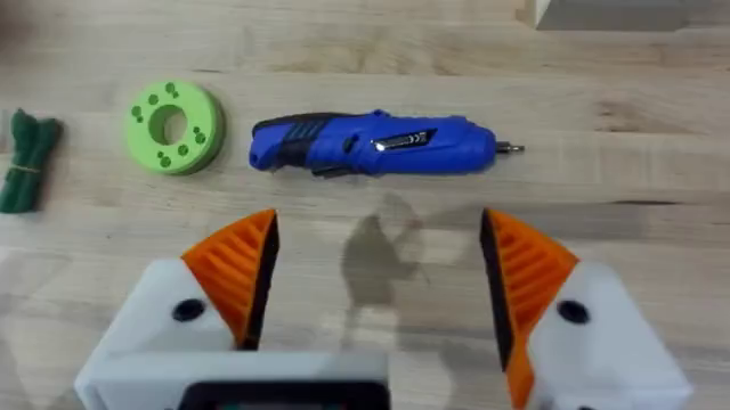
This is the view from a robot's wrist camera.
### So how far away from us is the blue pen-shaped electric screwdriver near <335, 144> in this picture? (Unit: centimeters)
33.9 cm

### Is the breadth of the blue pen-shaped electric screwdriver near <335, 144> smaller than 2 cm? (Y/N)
N

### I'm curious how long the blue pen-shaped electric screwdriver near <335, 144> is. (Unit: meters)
0.198 m

